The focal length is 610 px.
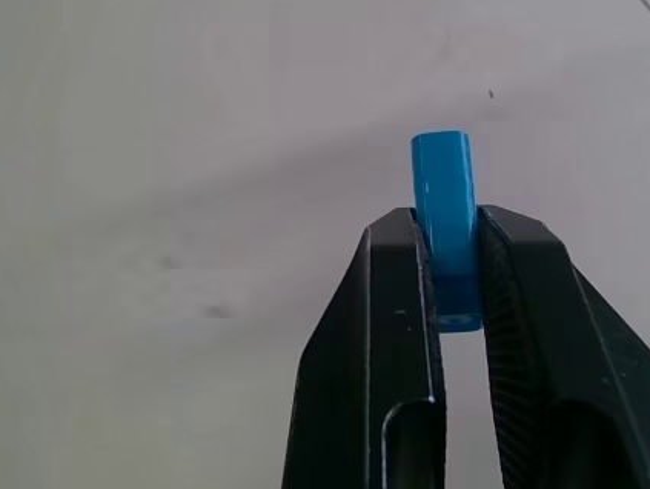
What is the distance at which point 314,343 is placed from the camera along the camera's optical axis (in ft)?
0.231

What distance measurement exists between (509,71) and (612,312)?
182mm

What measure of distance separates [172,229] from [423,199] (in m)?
0.106

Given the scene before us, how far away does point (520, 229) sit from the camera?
0.082 m

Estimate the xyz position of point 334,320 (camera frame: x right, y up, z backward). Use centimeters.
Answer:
(0.1, -0.9, -7.2)

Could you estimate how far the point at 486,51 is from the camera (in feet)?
0.757

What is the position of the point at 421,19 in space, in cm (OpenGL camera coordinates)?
(3.8, 8.9, -23.1)

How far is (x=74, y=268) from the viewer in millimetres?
172

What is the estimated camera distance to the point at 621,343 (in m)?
0.065

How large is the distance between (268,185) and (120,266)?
0.161 feet

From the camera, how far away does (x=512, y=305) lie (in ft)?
0.233

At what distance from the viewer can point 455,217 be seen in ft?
0.304

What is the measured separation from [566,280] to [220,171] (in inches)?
5.38

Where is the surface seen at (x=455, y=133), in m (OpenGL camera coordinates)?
(0.020, 0.017, -0.093)

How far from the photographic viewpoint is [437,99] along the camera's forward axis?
21.6 cm

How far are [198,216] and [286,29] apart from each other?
0.262ft

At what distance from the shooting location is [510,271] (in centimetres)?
7.3
